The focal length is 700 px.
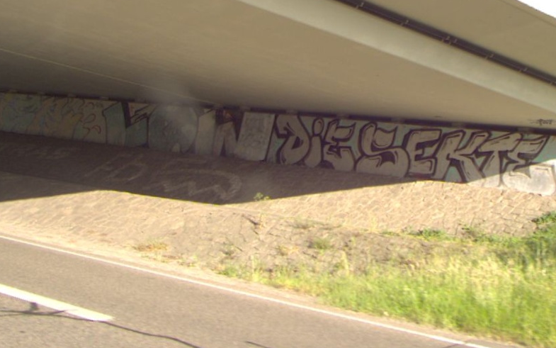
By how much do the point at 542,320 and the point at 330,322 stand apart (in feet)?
9.18

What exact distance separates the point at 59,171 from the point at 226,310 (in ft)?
69.0

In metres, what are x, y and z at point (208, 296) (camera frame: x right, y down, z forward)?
(-0.94, 1.63, 9.69)

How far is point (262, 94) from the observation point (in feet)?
76.5

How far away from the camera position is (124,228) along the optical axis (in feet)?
59.9

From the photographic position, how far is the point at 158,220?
60.1ft

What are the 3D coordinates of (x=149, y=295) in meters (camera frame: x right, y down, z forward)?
(-1.65, 1.52, 9.16)

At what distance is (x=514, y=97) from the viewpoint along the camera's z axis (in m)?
17.1

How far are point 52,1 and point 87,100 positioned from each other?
59.3 feet

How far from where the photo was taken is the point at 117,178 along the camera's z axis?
1035 inches

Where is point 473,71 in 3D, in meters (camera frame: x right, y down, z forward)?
(4.65, -2.34, 16.31)

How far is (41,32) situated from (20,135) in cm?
1593

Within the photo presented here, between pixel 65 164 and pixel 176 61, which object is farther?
pixel 65 164

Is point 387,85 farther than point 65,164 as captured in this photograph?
No

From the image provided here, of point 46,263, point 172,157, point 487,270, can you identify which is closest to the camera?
point 487,270

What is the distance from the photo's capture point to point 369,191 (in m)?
21.3

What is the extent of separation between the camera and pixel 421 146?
885 inches

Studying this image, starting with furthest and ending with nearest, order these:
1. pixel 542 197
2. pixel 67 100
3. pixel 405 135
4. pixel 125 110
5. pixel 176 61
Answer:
pixel 67 100 → pixel 125 110 → pixel 405 135 → pixel 176 61 → pixel 542 197

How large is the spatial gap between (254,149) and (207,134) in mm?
2402

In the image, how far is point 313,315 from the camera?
30.1ft

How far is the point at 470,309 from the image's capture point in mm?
9301

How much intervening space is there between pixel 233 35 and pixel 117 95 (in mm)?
14865

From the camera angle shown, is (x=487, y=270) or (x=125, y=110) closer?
(x=487, y=270)
